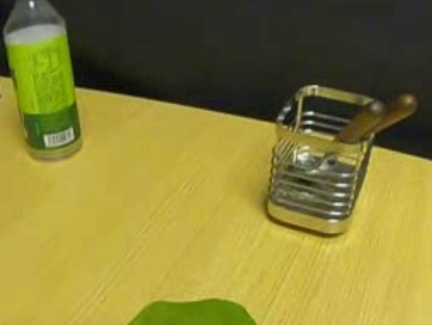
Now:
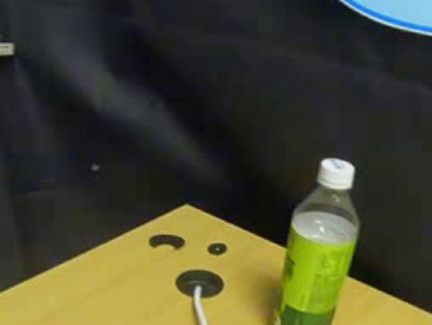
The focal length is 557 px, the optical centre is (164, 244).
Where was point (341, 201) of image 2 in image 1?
[42, 7]
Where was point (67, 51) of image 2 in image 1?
out of view
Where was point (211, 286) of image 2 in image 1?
out of view
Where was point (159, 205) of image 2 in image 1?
out of view
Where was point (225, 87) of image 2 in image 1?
out of view
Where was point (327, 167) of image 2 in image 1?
out of view
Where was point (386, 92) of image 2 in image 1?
out of view
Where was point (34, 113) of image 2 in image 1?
out of view
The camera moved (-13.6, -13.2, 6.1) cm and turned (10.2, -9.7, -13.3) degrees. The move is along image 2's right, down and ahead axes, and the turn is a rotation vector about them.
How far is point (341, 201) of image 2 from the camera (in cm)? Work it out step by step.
In image 1: (42, 7)
Lens distortion: too large to triangulate
Depth by eye ≈ 46.4 cm
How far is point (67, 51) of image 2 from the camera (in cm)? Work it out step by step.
In image 1: out of view, so can't triangulate
Depth by eye ≈ 80.9 cm
